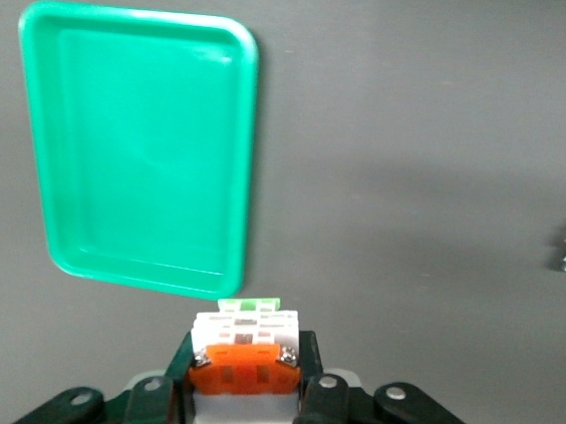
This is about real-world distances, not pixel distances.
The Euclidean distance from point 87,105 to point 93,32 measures 83 mm.
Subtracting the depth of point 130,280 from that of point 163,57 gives -73 mm.
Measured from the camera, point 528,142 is 412 mm away.
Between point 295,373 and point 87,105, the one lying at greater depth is point 87,105.
